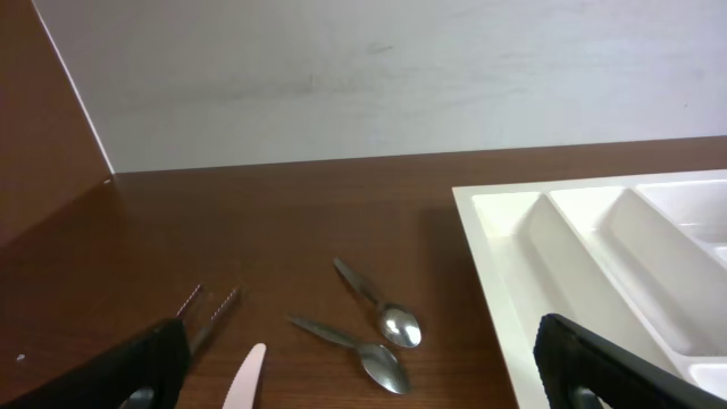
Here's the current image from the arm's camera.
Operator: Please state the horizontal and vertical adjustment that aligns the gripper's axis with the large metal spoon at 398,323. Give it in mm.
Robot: 27mm to the right, 143mm down
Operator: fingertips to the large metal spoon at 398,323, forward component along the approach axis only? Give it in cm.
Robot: approximately 15.4cm
